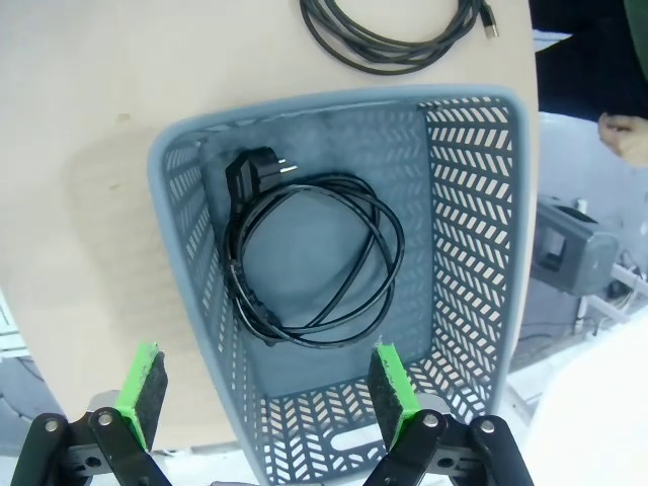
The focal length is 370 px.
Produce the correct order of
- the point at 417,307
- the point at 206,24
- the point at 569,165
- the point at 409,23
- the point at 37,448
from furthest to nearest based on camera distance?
the point at 569,165 → the point at 417,307 → the point at 409,23 → the point at 206,24 → the point at 37,448

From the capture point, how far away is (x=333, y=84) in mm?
288

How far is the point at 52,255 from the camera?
27.5cm

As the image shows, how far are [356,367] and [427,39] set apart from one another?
34.0 cm

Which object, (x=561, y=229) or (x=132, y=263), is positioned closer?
(x=132, y=263)

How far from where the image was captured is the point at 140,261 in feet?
0.986

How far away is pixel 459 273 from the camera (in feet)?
1.045

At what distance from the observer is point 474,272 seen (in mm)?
295

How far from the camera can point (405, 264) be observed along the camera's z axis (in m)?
0.358

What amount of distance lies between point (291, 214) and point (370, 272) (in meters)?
0.097

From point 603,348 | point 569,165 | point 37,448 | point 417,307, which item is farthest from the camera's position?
point 569,165

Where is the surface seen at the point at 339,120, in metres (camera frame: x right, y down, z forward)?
(0.013, -0.109, 0.294)

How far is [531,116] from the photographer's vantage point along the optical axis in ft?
1.110

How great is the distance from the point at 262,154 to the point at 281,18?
0.119 metres

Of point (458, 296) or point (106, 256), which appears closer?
point (106, 256)

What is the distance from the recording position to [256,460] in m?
0.252

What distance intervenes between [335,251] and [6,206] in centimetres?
31.9

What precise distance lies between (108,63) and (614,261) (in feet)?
5.305

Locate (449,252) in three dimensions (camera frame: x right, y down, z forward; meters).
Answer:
(0.116, 0.000, 0.330)

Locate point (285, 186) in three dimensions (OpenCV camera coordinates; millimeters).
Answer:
(-30, -50, 275)

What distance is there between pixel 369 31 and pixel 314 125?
0.093 meters

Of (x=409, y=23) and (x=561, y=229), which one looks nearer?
(x=409, y=23)

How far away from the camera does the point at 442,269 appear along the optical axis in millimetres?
347
